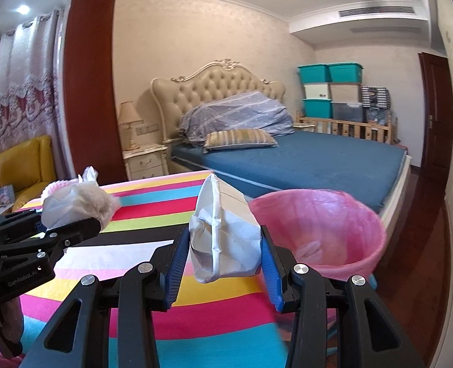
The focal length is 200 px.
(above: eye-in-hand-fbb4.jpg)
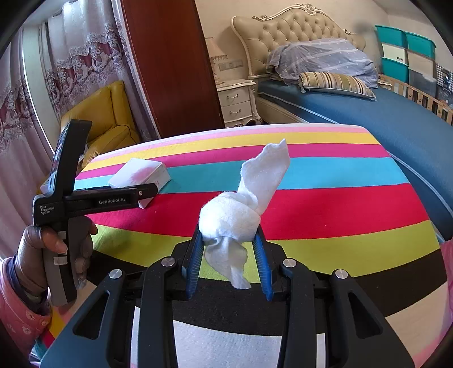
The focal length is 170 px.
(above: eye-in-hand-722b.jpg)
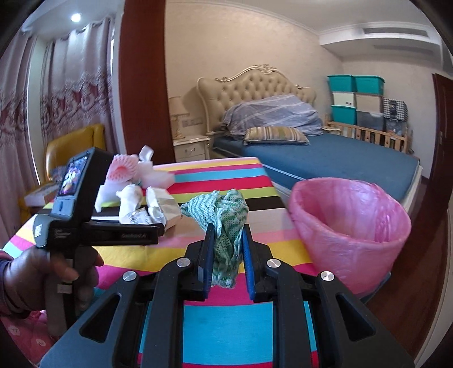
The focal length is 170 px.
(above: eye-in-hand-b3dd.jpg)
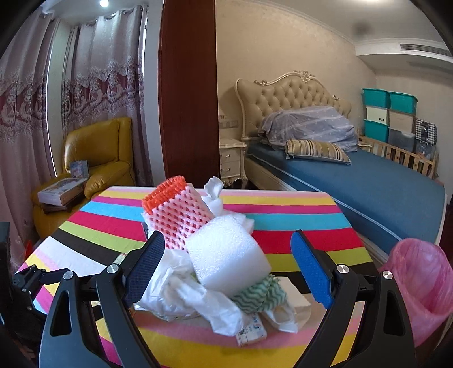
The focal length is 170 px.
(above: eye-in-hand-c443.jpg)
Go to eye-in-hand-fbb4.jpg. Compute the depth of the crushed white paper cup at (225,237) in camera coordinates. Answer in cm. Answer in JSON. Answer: {"value_cm": 11.0}
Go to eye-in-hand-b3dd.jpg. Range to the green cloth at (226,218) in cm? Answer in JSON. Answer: {"value_cm": 11.3}
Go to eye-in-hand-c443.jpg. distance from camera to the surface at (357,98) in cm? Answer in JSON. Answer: {"value_cm": 230.2}
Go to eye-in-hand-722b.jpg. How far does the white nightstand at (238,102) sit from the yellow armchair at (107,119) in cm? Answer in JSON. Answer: {"value_cm": 115.7}
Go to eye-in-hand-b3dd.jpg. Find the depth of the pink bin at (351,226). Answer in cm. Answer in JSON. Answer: {"value_cm": 33.0}
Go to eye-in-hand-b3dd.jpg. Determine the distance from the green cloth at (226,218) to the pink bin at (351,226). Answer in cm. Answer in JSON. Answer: {"value_cm": 36.8}
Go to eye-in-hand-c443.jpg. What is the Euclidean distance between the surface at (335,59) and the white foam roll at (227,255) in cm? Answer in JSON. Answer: {"value_cm": 341.6}
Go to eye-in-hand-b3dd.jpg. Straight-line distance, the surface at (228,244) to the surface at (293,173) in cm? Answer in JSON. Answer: {"value_cm": 93.9}
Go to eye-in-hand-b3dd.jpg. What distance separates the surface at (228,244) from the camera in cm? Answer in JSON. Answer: {"value_cm": 11.0}
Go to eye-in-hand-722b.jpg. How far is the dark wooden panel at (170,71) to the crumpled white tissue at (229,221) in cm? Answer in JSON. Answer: {"value_cm": 63.6}
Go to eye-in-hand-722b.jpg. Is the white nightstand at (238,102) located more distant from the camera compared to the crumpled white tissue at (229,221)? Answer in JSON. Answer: {"value": true}
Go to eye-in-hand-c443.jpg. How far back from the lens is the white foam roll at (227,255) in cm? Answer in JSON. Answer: {"value_cm": 14.0}
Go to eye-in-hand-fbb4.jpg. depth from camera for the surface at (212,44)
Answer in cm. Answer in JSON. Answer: {"value_cm": 212.6}
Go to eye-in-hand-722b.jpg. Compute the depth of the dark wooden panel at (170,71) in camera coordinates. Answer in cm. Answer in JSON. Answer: {"value_cm": 50.7}
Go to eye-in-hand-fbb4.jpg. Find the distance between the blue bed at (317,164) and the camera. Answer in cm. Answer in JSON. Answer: {"value_cm": 100.0}
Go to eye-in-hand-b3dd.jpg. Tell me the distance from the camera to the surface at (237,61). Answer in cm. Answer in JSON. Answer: {"value_cm": 195.8}
